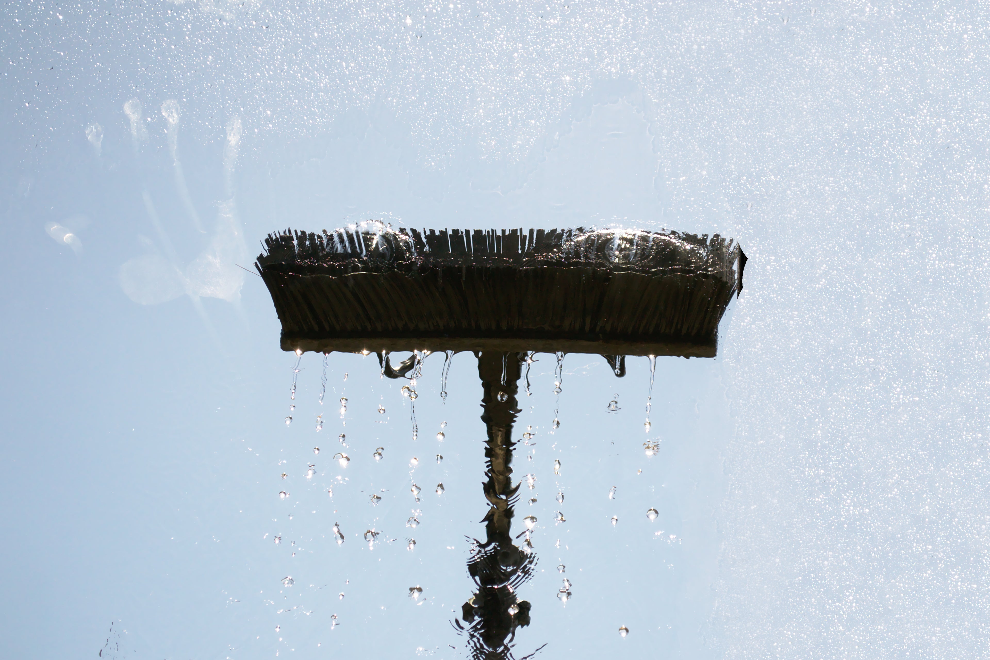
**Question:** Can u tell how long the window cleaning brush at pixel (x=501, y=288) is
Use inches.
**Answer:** It comes to about 10.6 in.

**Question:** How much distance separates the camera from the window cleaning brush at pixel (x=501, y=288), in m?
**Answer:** The camera is 0.391 m from the window cleaning brush at pixel (x=501, y=288).

